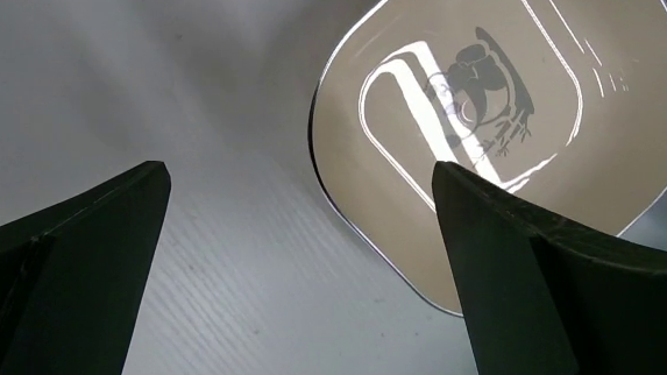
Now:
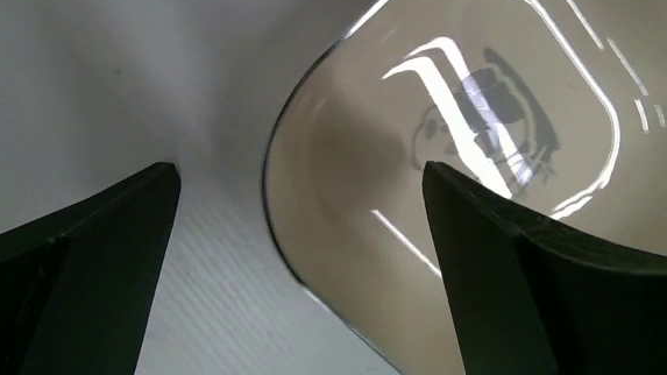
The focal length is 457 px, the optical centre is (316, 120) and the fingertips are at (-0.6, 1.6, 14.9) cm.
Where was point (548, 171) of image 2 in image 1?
[525, 131]
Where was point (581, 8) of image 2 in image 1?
out of view
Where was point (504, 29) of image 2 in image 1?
[492, 11]
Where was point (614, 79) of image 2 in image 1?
[577, 54]
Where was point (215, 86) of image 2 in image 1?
[257, 55]
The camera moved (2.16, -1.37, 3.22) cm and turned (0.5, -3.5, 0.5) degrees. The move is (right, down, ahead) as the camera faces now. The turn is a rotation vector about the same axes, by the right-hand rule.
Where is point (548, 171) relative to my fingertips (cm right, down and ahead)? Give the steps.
Same point in image 1: (525, 131)
Lens distortion: small
Without the rotation = (525, 131) rotated by (-0.5, 3.5, -0.5) degrees = (560, 133)
Disparity in y = 133 − 171 = -38 px
Pixels from centre = 133 − 120 = 13 px
Depth = (focal length × move down − pixels from centre × move ahead) / disparity = (457 × (-1.37) − 13 × 3.22) / (-38) = (-626.09 − 41.86) / (-38) = -667.95 / (-38) = 17.6 cm
Right of the camera = (x − centre x) × depth / focal length = (548 − 316) × 17.6 / 457 = 8.9 cm
Down from the camera = (y − centre y) × depth / focal length = (171 − 120) × 17.6 / 457 = 2.0 cm
Offset = (right, down, depth) − fingertips = (8.9, 2.0, 17.6) − (-0.6, 1.6, 14.9) = (9.5, 0.4, 2.7) cm
Between the fingers? no
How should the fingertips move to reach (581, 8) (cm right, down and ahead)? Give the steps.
Same point in image 1: out of view, so can't triangulate
Depth by eye ≈ 16.0 cm
Right of the camera = (x − centre x) × depth / focal length = (581 − 316) × 16.0 / 457 = 9.3 cm
Down from the camera = (y − centre y) × depth / focal length = (8 − 120) × 16.0 / 457 = -3.9 cm
Offset = (right, down, depth) − fingertips = (9.3, -3.9, 16.0) − (-0.6, 1.6, 14.9) = (9.9, -5.5, 1.1) cm
Between the fingers? no
